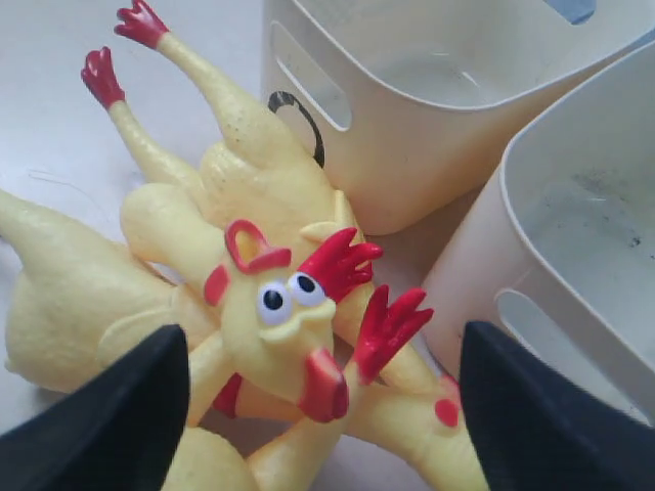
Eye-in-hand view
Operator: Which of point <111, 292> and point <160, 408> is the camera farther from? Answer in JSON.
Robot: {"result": "point <111, 292>"}
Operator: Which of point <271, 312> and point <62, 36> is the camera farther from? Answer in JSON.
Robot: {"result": "point <62, 36>"}
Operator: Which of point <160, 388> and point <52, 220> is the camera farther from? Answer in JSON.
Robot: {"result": "point <52, 220>"}
